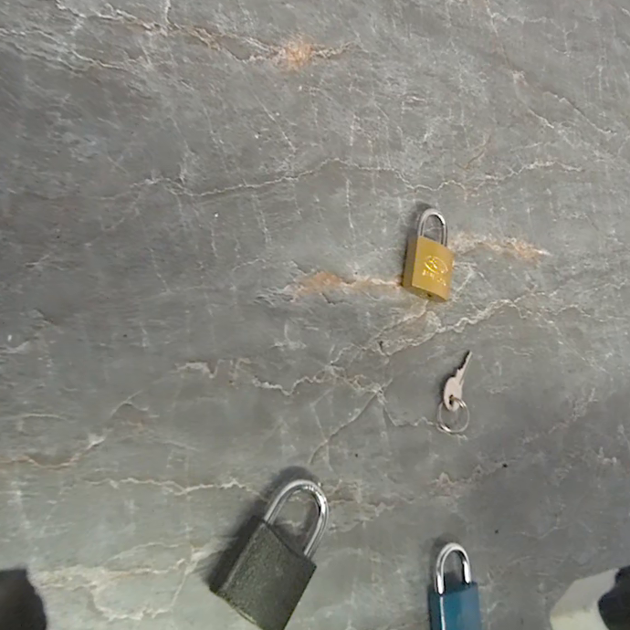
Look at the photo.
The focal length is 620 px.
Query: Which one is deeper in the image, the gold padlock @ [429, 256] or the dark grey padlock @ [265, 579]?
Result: The gold padlock is farther.
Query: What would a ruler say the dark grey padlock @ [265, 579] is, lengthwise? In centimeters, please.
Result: I'd say 5.2 cm.
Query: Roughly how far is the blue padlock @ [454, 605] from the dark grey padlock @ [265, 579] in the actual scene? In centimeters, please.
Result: 10.0 cm
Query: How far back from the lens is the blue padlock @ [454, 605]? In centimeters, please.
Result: Depth: 27.4 cm.
